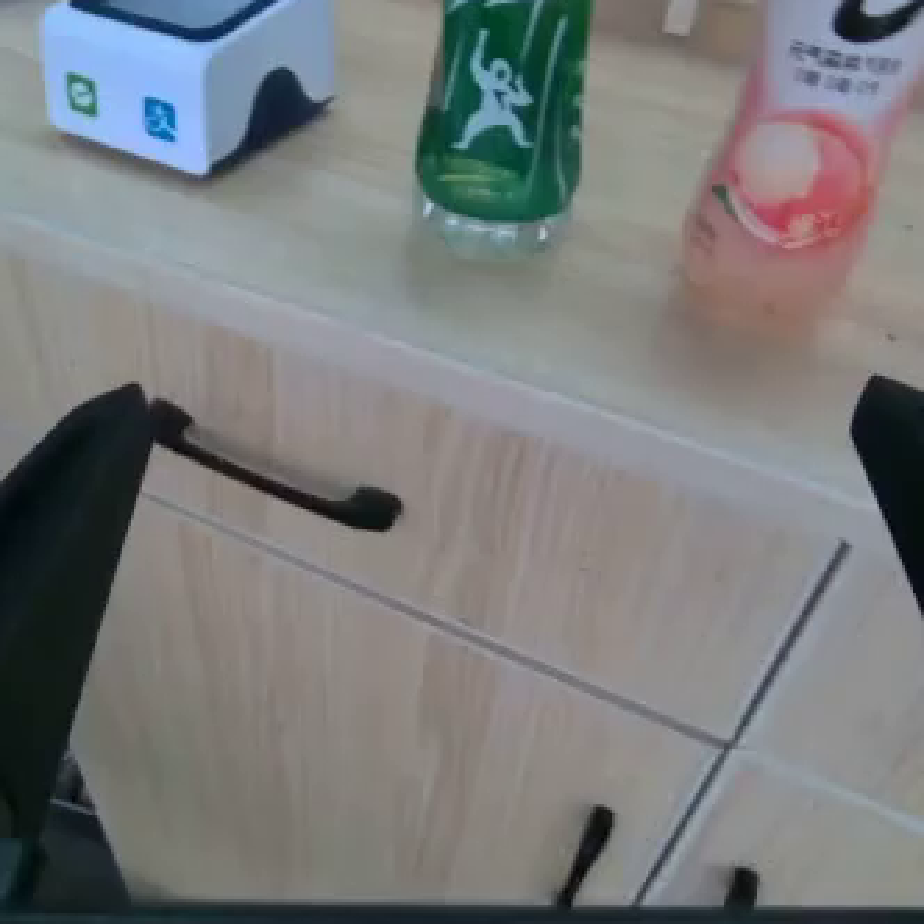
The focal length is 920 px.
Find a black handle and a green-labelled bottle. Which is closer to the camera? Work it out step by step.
Black handle: pixel (368, 513), depth ≈ 40.0 cm
Green-labelled bottle: pixel (496, 154), depth ≈ 35.7 cm
Compare the depths: 35.7 < 40.0
Answer: green-labelled bottle
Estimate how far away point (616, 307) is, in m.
0.379
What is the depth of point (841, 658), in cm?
35.7
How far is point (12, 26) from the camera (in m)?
0.563
